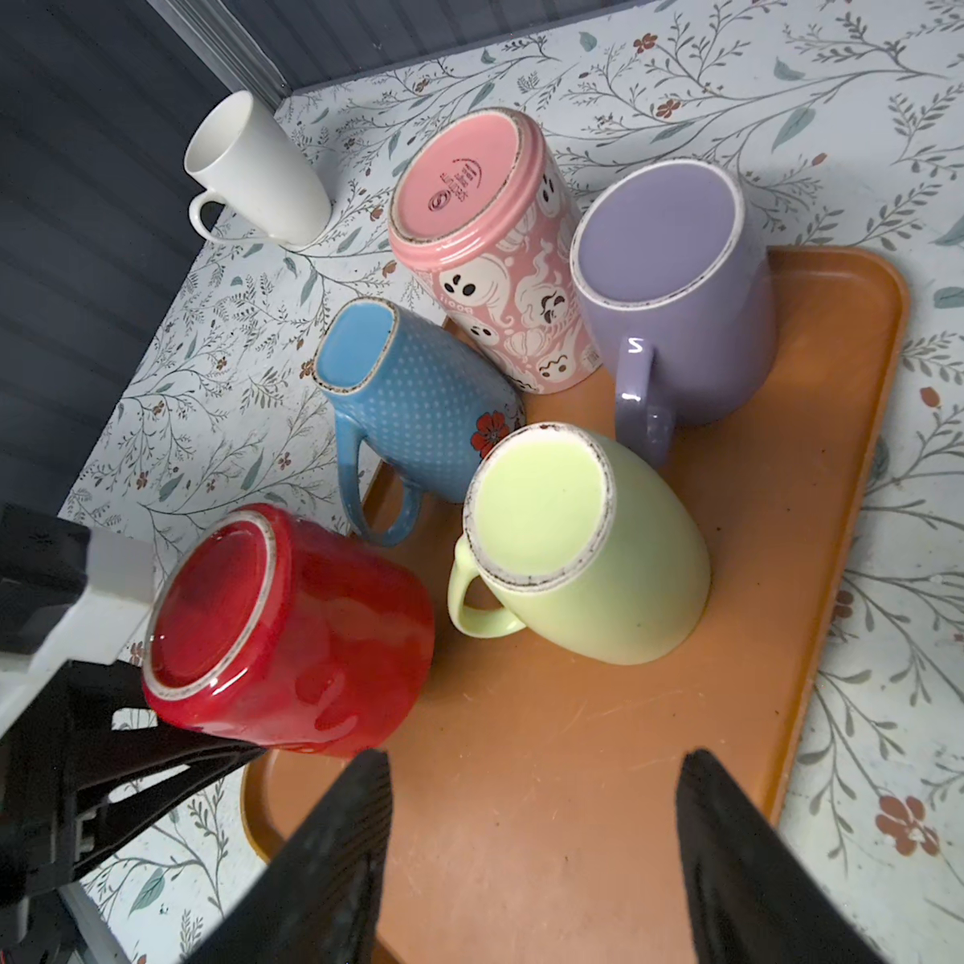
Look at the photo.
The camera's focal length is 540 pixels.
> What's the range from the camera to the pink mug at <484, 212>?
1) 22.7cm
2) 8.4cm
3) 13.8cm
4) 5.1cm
1
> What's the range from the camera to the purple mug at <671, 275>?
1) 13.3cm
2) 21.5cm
2
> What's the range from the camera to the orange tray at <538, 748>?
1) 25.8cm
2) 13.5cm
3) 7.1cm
1
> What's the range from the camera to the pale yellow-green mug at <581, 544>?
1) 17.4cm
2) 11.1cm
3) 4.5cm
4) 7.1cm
1
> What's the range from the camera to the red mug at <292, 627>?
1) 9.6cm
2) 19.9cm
2
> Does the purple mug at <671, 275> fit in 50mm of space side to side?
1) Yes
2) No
2
